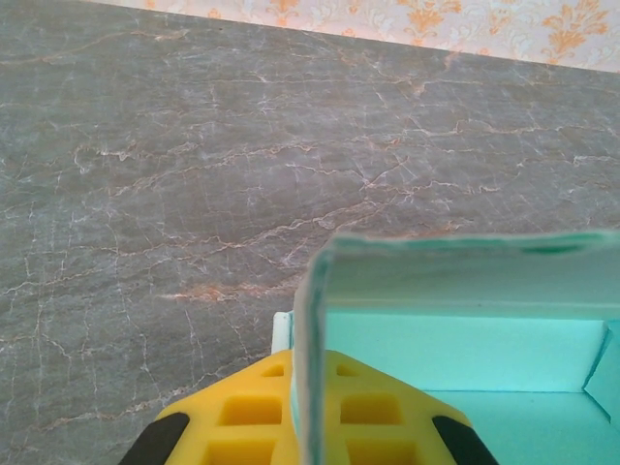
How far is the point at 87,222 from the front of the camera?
22.0 cm

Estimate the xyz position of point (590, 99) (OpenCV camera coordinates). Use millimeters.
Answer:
(267, -126, 353)

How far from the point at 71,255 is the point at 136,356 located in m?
0.073

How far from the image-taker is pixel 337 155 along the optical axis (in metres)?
0.274

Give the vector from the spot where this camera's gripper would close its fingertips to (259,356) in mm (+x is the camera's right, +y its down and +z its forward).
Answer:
(-23, 24, 88)

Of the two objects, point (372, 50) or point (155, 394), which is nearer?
point (155, 394)

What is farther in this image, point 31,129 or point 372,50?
point 372,50

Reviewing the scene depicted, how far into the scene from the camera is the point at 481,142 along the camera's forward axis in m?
0.298

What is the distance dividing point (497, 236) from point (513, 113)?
15.4 centimetres

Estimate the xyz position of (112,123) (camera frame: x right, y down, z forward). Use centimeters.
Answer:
(-14.0, -8.0, 27.6)

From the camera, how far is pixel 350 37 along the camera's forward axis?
1.269 ft

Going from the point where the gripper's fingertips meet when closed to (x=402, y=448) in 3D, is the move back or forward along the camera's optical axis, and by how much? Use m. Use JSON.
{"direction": "back", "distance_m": 0.035}

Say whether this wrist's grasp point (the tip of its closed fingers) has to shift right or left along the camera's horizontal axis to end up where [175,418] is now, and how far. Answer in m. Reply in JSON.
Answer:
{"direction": "left", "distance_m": 0.023}

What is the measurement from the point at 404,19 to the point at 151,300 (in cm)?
35.9

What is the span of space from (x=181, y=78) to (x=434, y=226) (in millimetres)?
236

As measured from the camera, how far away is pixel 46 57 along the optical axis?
1.054ft

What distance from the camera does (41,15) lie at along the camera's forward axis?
36.6 centimetres

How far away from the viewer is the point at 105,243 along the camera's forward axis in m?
0.212

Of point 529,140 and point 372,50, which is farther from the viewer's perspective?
point 372,50

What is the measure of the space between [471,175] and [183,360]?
224 millimetres

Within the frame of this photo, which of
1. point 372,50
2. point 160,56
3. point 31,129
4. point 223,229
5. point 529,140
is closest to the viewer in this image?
point 223,229

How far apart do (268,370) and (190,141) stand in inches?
8.81

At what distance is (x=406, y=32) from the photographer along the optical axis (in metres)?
0.390

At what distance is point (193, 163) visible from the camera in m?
0.257

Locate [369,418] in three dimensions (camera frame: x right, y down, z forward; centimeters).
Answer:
(1.2, 3.5, 7.2)

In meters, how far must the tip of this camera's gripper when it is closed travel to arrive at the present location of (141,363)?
0.114

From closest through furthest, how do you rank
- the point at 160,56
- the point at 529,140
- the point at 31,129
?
1. the point at 31,129
2. the point at 529,140
3. the point at 160,56
